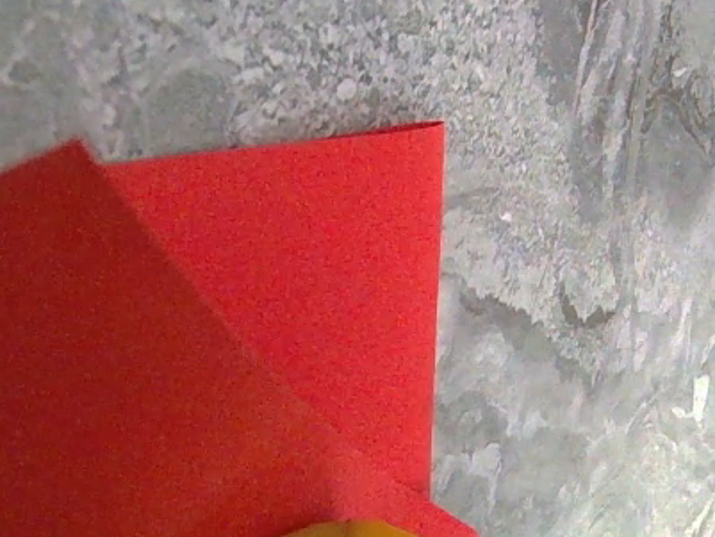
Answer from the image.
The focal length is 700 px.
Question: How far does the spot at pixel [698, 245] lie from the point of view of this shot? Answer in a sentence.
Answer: The spot at pixel [698, 245] appears at a camera distance of 9.3 in.

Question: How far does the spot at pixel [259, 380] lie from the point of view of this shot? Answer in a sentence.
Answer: The spot at pixel [259, 380] appears at a camera distance of 2.9 in.

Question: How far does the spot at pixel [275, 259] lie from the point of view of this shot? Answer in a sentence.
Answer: The spot at pixel [275, 259] appears at a camera distance of 3.0 in.

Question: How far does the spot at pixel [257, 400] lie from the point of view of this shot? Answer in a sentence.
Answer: The spot at pixel [257, 400] appears at a camera distance of 2.9 in.

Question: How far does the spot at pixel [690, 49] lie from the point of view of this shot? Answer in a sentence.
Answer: The spot at pixel [690, 49] appears at a camera distance of 7.4 in.

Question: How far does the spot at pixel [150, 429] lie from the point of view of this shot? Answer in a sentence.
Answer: The spot at pixel [150, 429] appears at a camera distance of 2.5 in.

